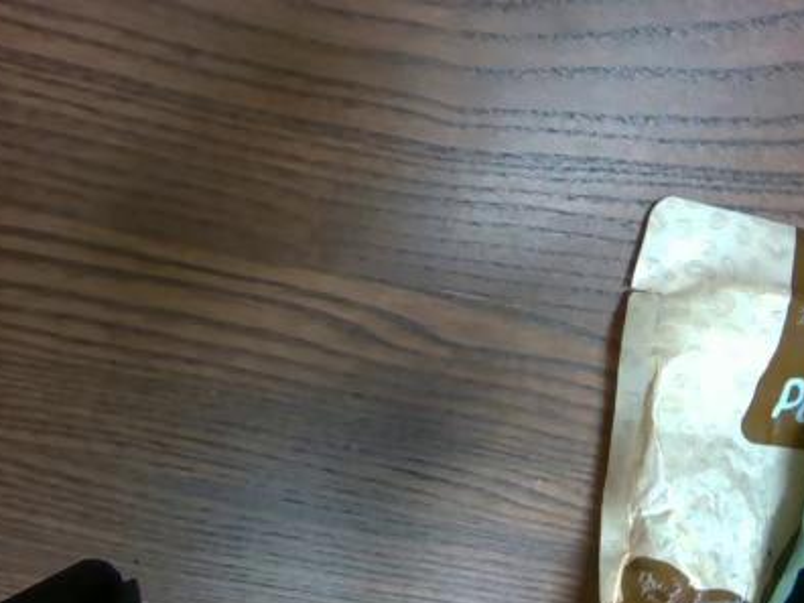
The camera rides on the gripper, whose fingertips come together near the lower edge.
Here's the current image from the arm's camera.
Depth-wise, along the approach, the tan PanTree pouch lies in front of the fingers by 4.2 inches.
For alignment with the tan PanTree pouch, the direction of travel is right.
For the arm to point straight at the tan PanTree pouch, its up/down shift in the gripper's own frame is 0.4 inches up.
